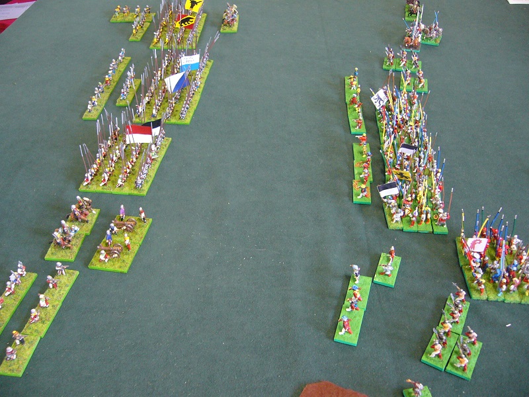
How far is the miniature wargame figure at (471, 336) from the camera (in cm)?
46.3
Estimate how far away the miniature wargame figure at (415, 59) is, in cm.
86.1
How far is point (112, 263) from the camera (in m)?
0.56
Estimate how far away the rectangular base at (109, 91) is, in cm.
84.1
